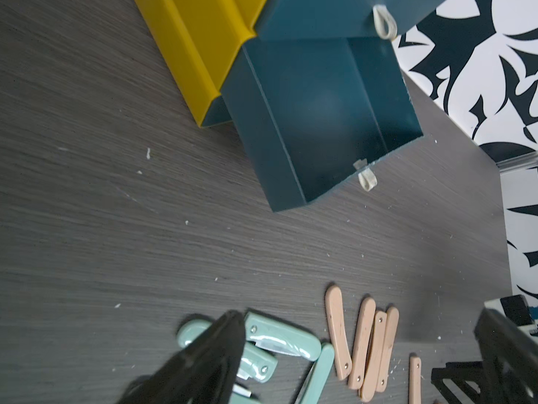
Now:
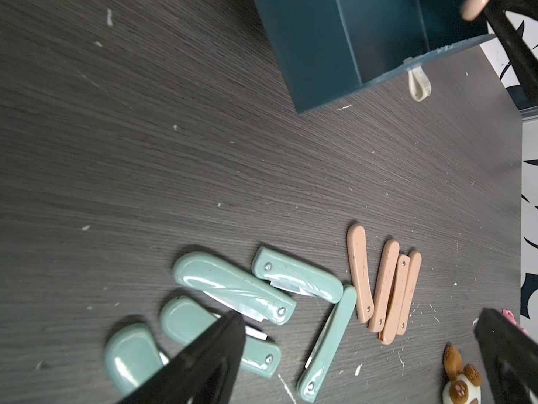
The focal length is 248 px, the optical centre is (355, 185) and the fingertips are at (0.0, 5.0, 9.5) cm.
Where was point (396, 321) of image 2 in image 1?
[375, 377]
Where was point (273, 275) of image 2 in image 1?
[258, 337]
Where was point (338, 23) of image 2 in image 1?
[290, 169]
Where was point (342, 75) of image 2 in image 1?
[294, 197]
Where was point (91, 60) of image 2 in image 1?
[134, 184]
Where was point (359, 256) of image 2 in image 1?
[336, 315]
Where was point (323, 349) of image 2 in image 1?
out of view
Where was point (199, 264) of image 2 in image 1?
[198, 330]
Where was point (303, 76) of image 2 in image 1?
[274, 193]
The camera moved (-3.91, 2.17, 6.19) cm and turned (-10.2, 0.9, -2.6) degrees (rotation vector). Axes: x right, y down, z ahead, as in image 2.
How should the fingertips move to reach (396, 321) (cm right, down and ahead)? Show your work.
In image 1: (375, 377)
Lens distortion: small
Without the rotation = (375, 377) rotated by (10.2, -0.9, 2.6) degrees = (362, 315)
Parallax in x = 362 - 396 = -34 px
Pixels from centre = 362 - 355 = 7 px
Depth = (focal length * move right - pixels from centre * move ahead) / parallax = (248 * (-3.91) - 7 * 6.19) / (-34) = (-969.68 - 43.33) / (-34) = -1013.01 / (-34) = 29.8 cm
Right of the camera ≈ 4.9 cm
Down from the camera ≈ 15.3 cm
Offset = (right, down, depth) - fingertips = (4.9, 15.3, 29.8) - (0.0, 5.0, 9.5) = (4.9, 10.3, 20.3) cm
Between the fingers? no
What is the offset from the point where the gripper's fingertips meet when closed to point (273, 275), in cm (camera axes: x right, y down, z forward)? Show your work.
In image 1: (258, 337)
Lens distortion: small, but non-square pixels can throw off triangulation
Depth ≈ 20.5 cm
Right of the camera ≈ -6.8 cm
Down from the camera ≈ 7.0 cm
Offset = (right, down, depth) - fingertips = (-6.8, 7.0, 20.5) - (0.0, 5.0, 9.5) = (-6.8, 2.0, 11.0) cm
Between the fingers? no
